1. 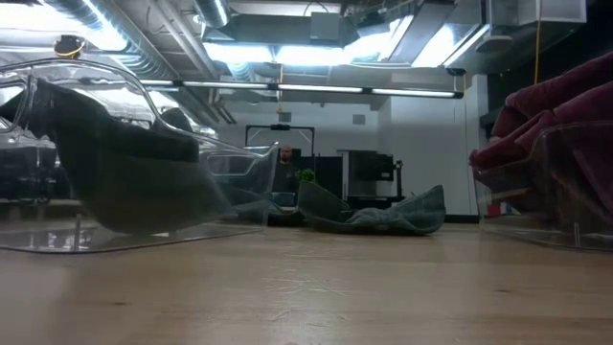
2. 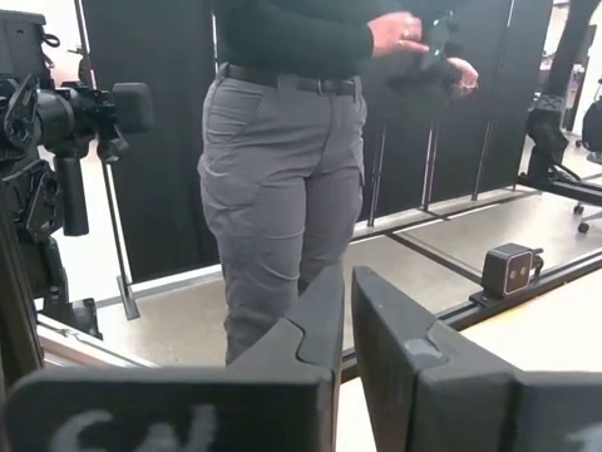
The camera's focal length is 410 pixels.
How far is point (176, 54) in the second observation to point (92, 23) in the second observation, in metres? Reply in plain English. The straight-line distance between point (176, 54) in the second observation and point (92, 23) in the second observation is 0.26 metres.
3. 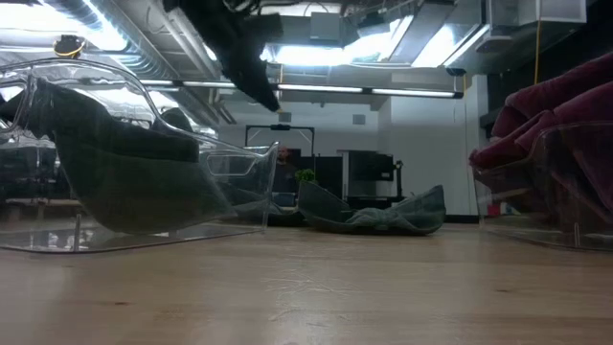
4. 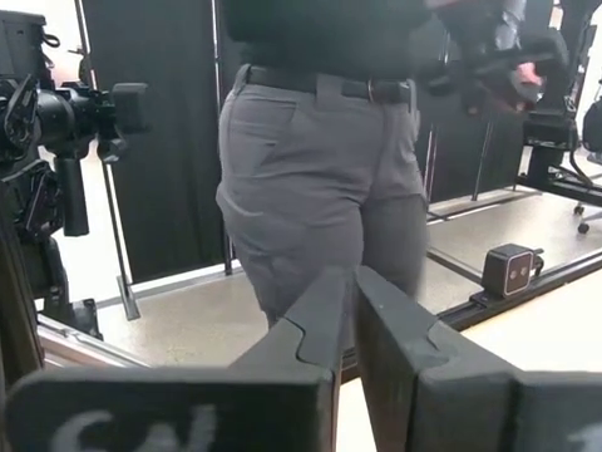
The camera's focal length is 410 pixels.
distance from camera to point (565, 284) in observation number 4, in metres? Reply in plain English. Looking through the camera, point (565, 284) in observation number 4 is about 0.48 metres away.
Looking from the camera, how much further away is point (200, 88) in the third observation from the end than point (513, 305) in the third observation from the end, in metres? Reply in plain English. How much farther point (200, 88) in the third observation from the end is than point (513, 305) in the third observation from the end from the camera: 1.01 metres.
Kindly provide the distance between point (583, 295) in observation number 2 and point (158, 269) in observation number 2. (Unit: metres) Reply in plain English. Measured point to point, point (583, 295) in observation number 2 and point (158, 269) in observation number 2 are 1.49 metres apart.
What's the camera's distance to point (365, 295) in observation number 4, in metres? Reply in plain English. The depth at point (365, 295) in observation number 4 is 0.09 metres.
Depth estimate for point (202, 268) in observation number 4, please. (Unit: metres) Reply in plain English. The camera is separated from point (202, 268) in observation number 4 by 1.71 metres.
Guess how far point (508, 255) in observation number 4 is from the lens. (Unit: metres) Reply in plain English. The depth of point (508, 255) in observation number 4 is 0.44 metres.
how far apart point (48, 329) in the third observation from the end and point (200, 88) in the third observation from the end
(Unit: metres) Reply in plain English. From point (48, 329) in the third observation from the end to point (200, 88) in the third observation from the end it is 1.36 metres.
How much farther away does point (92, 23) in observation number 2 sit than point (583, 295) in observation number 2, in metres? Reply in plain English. With point (583, 295) in observation number 2 set to zero depth, point (92, 23) in observation number 2 sits at 0.82 metres.
